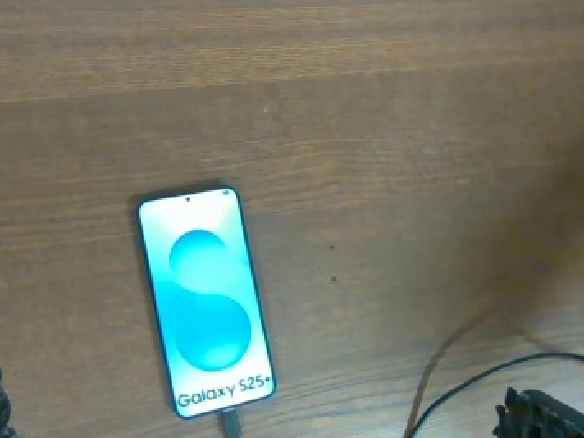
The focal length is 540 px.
If you covered the half of the photo that doesn't show the phone, which half would stay visible, left or right?
left
Which side of the phone would you tap to send it away from the middle of the picture, left or right?
right
